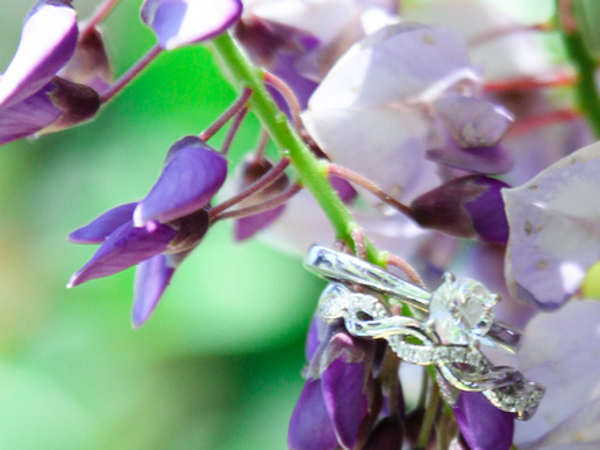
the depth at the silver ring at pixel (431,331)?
0.148 metres
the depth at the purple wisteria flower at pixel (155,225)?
0.146 metres
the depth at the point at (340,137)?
0.162 metres
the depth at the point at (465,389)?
0.150 metres
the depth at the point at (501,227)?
0.160 metres
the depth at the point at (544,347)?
0.166 metres
